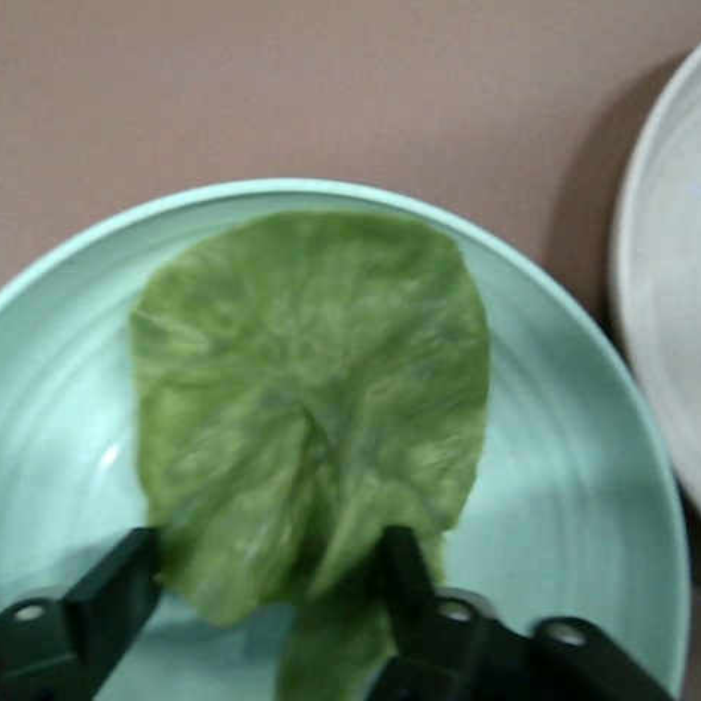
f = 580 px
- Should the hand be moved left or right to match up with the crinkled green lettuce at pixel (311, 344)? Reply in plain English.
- Relative to the end effector, the crinkled green lettuce falls on the right.
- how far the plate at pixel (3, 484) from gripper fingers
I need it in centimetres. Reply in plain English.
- The gap between the jaw tips and the plate at pixel (3, 484) is about 7.5 cm.
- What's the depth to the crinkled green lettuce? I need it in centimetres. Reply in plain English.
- The distance from the camera to the crinkled green lettuce is 15.3 cm.
